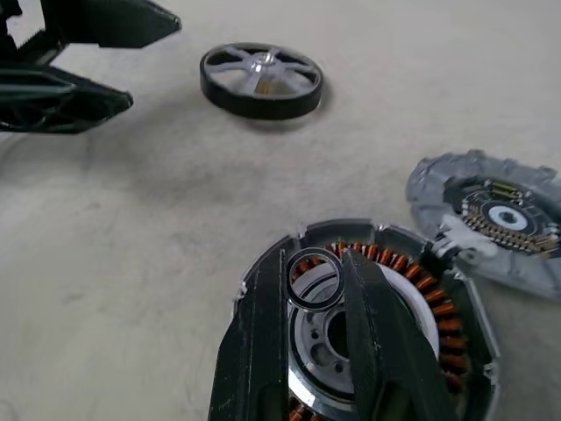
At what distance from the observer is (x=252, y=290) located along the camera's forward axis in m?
0.077

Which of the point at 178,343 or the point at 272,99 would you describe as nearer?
the point at 178,343

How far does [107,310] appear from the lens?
15.1cm

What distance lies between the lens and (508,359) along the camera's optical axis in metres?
0.127

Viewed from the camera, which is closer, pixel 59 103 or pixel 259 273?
pixel 259 273

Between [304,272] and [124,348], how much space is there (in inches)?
3.14

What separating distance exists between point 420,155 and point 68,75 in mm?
169

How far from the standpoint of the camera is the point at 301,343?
0.360ft

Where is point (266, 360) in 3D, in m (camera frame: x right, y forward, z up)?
(-0.001, 0.062, -0.027)

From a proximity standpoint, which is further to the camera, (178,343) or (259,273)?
(178,343)

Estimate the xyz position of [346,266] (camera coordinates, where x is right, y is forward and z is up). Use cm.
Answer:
(1.9, 9.2, -1.5)

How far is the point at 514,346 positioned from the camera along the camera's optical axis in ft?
0.424

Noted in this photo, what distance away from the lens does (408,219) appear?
16.4 cm

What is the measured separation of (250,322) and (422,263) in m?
0.089

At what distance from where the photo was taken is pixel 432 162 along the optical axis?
0.167 meters

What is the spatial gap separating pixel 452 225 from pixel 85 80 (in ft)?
0.490

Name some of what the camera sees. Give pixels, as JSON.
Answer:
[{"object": "small thin dark ring", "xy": [298, 294]}]

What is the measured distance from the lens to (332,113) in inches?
8.83
